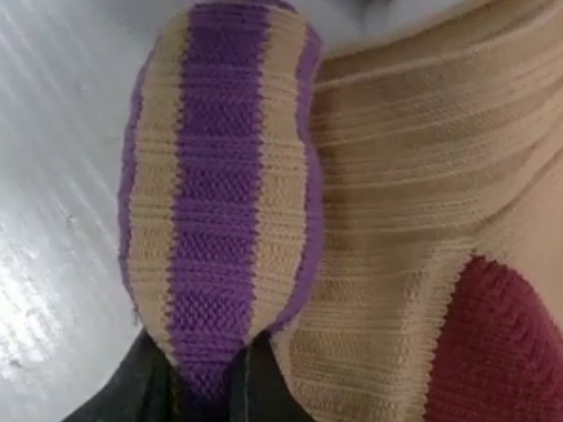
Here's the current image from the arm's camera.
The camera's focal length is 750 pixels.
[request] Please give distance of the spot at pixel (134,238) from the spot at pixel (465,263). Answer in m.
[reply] 0.070 metres
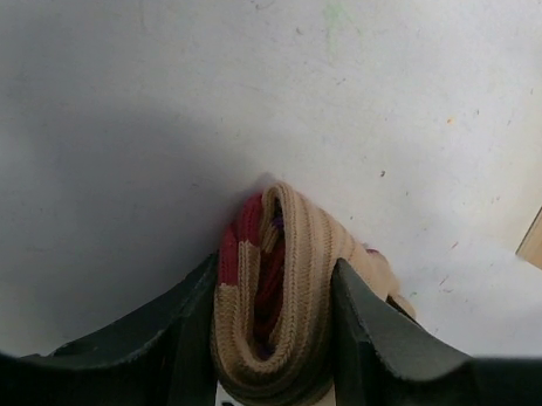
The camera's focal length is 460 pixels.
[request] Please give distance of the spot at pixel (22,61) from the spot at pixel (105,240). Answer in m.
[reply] 0.052 metres
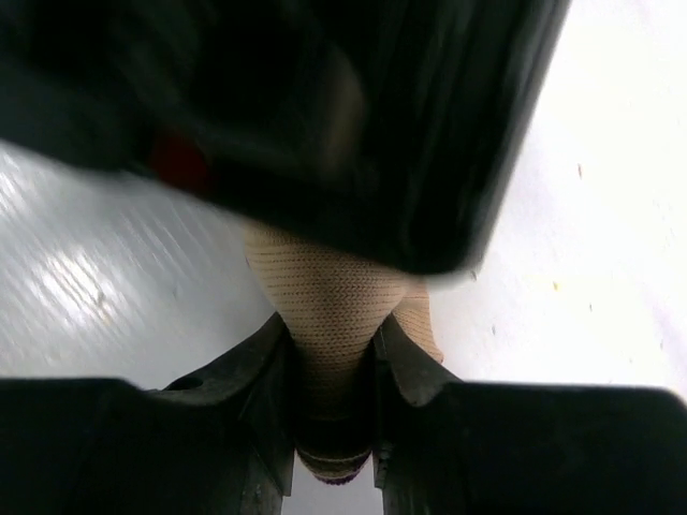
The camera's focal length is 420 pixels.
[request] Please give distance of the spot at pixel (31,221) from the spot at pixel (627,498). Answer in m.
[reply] 0.165 metres
